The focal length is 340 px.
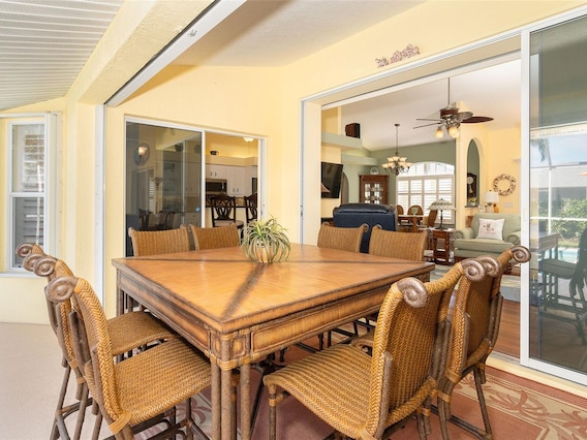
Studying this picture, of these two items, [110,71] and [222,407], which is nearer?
[222,407]

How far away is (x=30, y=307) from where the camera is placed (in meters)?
3.62

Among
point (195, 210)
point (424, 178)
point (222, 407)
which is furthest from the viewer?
point (424, 178)

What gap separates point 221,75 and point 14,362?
10.9 feet

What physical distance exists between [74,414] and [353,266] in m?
1.82

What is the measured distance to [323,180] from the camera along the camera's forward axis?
615 cm

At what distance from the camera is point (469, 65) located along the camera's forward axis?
9.44 ft

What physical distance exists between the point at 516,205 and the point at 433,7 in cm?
724

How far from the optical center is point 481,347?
4.88 feet

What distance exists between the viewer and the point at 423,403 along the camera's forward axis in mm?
1178

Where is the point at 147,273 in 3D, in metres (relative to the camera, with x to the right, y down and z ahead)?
(-0.74, 0.27, 1.77)

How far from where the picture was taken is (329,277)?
167 cm

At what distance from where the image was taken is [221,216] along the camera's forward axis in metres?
6.40

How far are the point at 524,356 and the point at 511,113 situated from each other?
6.54m

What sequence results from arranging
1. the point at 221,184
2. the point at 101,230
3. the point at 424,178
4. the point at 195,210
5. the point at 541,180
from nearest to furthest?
the point at 541,180, the point at 101,230, the point at 195,210, the point at 221,184, the point at 424,178

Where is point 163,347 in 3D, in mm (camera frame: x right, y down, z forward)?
(-579, 572, 1567)

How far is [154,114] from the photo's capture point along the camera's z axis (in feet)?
11.7

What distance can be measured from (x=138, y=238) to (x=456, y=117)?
5404 millimetres

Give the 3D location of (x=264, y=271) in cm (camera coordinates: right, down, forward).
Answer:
(-16, 27, 185)

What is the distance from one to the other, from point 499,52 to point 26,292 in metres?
4.90

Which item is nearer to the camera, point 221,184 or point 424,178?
point 221,184

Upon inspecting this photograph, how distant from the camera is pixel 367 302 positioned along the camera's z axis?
1.60 m

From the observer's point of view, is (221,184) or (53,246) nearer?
(53,246)
